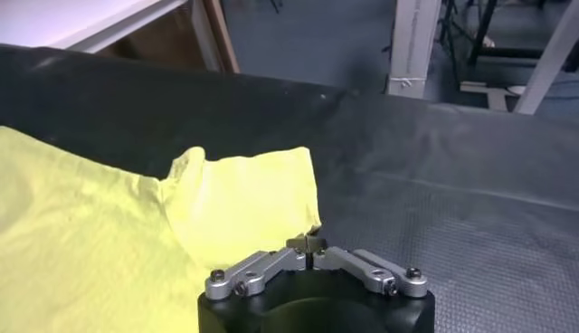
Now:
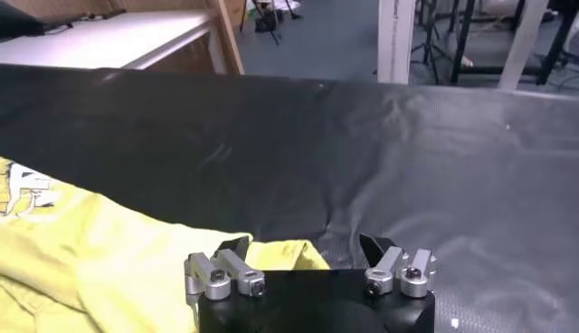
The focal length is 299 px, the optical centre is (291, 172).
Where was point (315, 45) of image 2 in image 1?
[319, 16]
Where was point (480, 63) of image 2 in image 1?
[503, 45]
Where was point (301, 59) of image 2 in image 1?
[304, 31]
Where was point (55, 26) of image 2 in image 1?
out of view
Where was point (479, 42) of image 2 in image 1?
[502, 18]
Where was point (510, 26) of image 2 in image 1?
[537, 1]
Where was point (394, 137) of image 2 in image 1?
[437, 208]
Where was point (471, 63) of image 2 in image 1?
[493, 44]
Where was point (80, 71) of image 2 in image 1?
[15, 50]
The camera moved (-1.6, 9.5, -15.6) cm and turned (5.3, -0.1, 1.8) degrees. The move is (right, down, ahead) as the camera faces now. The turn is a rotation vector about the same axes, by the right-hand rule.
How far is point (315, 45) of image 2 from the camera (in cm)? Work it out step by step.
Same point in image 1: (319, 16)
Lens distortion: small
Corrected for the turn = (319, 16) rotated by (-5.3, 0.1, -1.8) degrees = (314, 49)
Disparity in y = 49 - 45 = 4 px, too small to triangulate
Depth ≈ 301.7 cm
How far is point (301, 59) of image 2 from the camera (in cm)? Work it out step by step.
Same point in image 1: (304, 31)
Lens distortion: small
Corrected for the turn = (304, 31) rotated by (-5.3, 0.1, -1.8) degrees = (300, 63)
Disparity in y = 63 - 59 = 4 px, too small to triangulate
Depth ≈ 281.5 cm
